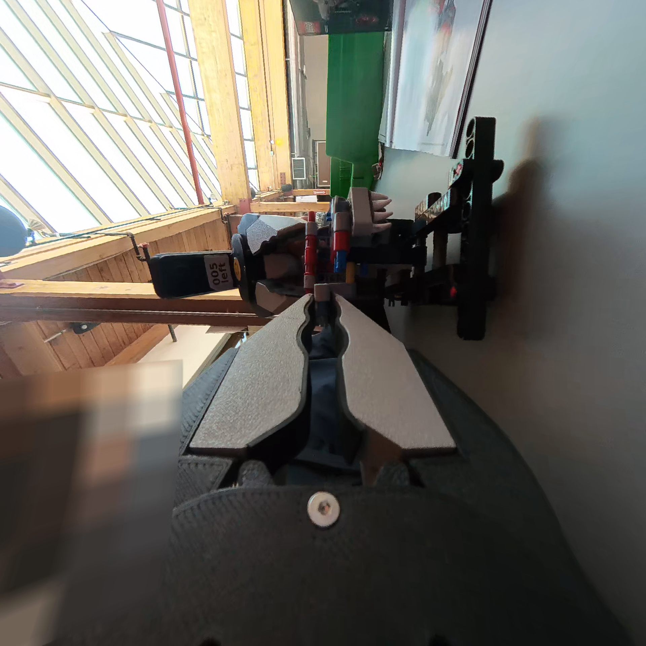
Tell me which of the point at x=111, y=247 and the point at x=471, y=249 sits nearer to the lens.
The point at x=471, y=249

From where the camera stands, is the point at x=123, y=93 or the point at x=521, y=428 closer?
The point at x=521, y=428

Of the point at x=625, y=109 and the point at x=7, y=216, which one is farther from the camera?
The point at x=7, y=216

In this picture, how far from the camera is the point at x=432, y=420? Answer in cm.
7.1 cm

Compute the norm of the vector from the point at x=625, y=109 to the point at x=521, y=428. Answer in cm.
9.4 cm

